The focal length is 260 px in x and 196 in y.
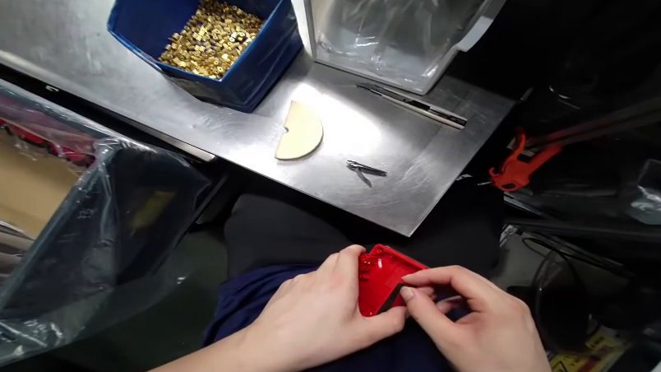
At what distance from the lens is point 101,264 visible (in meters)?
0.296

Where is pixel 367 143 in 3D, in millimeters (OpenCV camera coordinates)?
(54, -76, 382)

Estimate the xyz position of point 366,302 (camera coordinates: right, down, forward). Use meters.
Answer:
(0.040, 0.170, 0.264)

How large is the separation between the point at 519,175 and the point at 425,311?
1.225 ft

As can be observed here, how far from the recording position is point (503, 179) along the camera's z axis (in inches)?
16.92

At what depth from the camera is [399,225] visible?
36.2 cm

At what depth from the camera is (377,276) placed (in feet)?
0.916

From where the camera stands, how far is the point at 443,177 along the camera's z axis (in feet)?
1.209

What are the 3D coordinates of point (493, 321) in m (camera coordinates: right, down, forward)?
(0.114, 0.124, 0.161)

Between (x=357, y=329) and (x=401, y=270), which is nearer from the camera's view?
(x=357, y=329)

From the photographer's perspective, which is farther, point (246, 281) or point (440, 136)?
point (440, 136)

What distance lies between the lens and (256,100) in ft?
1.222

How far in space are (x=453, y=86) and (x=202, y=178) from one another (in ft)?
1.348

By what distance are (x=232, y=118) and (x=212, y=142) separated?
52 millimetres

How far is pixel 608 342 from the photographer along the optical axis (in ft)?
2.887

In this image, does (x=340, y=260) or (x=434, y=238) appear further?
(x=434, y=238)

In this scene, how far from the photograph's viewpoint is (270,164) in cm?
37.8

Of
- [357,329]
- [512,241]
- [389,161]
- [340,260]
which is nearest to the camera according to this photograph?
[357,329]

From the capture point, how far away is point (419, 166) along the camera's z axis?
0.372m

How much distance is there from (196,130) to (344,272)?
33.0 centimetres

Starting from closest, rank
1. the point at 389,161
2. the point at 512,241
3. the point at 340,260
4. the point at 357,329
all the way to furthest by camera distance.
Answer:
the point at 357,329, the point at 340,260, the point at 389,161, the point at 512,241

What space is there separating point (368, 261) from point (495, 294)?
140mm

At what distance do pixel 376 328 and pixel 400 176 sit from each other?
0.838 ft
